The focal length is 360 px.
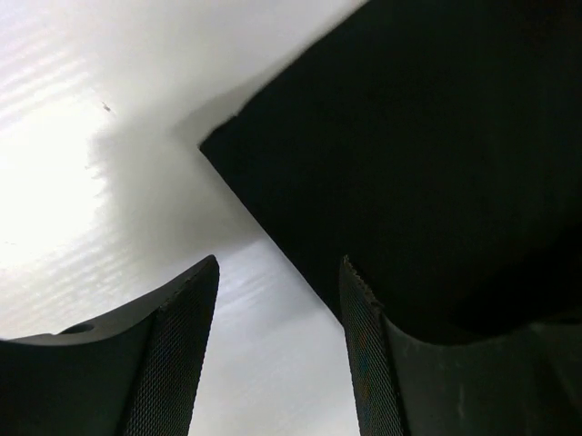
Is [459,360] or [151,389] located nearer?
[459,360]

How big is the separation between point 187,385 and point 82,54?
12.3 centimetres

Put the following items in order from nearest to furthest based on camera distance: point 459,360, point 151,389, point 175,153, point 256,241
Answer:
point 459,360 < point 151,389 < point 175,153 < point 256,241

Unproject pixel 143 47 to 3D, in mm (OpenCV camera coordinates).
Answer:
(-57, -67, 137)

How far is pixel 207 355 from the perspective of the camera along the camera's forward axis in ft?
0.596

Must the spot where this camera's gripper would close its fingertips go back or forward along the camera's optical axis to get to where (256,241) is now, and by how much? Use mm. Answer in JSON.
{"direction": "forward", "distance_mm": 24}

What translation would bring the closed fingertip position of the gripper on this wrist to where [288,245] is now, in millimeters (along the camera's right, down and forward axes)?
(5, -5, 26)

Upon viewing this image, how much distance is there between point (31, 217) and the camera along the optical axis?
0.140m

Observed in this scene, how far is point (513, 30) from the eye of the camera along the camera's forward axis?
18.6cm

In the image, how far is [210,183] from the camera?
15.9cm

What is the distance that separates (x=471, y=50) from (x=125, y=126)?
0.171m

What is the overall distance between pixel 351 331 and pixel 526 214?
16.9cm

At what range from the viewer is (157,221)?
156 mm

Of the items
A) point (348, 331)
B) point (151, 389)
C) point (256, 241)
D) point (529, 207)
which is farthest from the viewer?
point (529, 207)

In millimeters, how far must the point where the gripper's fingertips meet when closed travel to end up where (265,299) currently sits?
43

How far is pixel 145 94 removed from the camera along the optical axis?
0.464 feet

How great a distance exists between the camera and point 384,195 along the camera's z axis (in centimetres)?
18.4

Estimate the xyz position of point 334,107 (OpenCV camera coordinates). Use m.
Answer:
(0.020, -0.052, 0.163)

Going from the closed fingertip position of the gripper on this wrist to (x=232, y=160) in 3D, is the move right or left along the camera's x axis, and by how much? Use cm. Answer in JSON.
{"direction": "left", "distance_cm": 1.9}

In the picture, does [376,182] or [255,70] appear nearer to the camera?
[255,70]

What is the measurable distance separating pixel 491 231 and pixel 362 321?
0.510 feet

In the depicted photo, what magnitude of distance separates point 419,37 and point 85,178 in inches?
6.38

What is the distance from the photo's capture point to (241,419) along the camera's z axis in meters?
0.200

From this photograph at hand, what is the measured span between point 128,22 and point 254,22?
0.049m

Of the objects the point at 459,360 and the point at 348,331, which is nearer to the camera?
the point at 459,360

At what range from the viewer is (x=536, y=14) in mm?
188

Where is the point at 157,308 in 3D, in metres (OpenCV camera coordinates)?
(-0.033, 0.022, 0.089)
